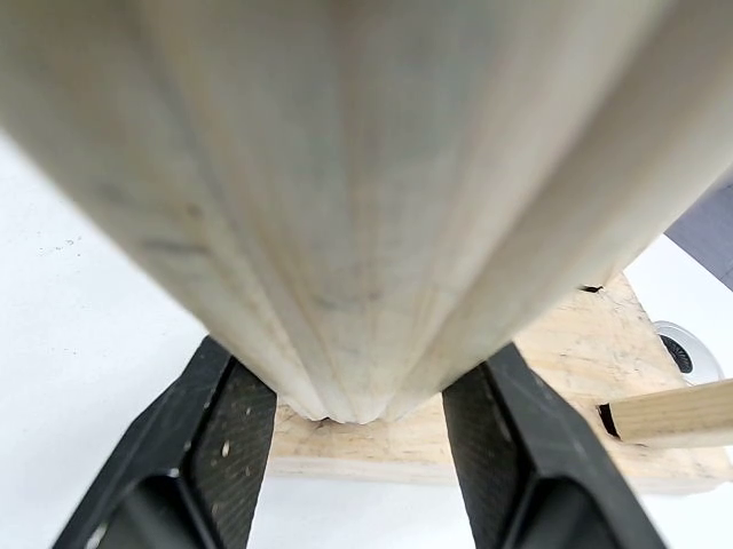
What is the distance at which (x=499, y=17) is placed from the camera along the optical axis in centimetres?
3.9

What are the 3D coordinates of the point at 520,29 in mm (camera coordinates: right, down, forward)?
(18, -30, 39)

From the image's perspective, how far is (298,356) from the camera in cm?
6.6

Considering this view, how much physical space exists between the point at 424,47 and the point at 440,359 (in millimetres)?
49

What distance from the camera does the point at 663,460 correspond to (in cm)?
14.5

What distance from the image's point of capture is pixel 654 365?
0.564 feet

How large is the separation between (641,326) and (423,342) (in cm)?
18.6

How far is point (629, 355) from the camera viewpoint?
0.17 meters

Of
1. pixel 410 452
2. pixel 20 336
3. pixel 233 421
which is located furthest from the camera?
pixel 20 336

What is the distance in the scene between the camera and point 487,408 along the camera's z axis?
6.3 cm

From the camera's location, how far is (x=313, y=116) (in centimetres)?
4.3

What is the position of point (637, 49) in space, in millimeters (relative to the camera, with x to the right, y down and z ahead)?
(33, -29, 41)

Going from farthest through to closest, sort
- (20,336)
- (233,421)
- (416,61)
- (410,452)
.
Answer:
(20,336) > (410,452) > (233,421) > (416,61)

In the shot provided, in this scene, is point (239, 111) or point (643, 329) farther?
point (643, 329)

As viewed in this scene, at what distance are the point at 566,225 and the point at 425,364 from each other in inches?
1.32

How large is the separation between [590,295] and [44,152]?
222 mm

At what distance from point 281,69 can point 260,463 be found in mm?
74

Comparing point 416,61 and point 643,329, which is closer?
point 416,61

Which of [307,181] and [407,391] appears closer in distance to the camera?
[307,181]

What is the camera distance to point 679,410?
0.425 ft

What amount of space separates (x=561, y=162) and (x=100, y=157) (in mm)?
61

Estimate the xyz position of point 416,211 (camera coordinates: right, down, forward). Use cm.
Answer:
(0.8, -1.2, 4.8)

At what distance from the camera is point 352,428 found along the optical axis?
0.12 meters
